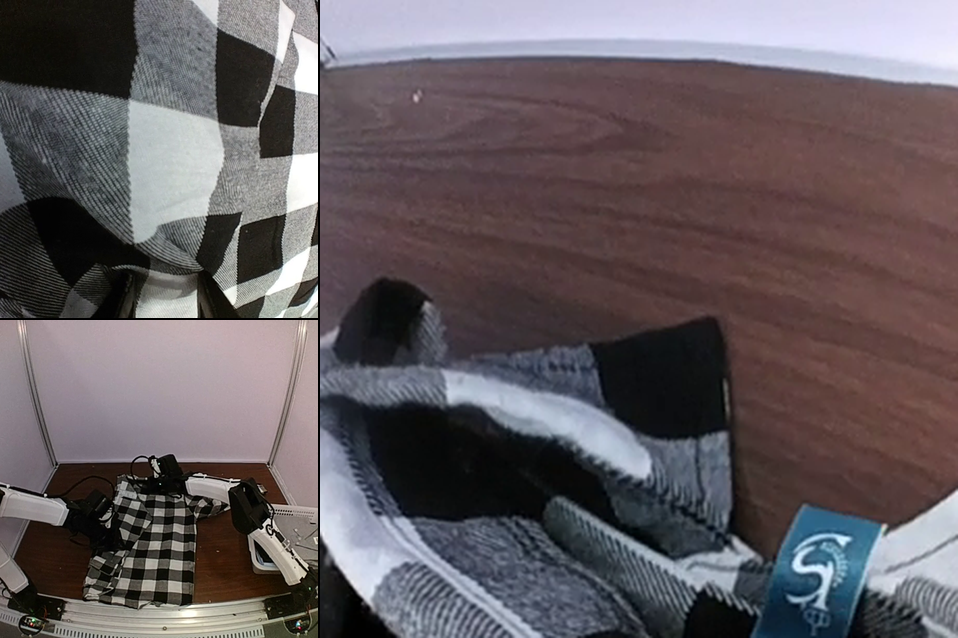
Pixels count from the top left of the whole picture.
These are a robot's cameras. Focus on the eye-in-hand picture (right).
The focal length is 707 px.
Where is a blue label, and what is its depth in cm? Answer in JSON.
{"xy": [811, 599], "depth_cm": 11.5}
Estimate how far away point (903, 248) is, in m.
0.17
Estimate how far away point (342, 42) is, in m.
0.42
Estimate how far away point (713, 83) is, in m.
0.23
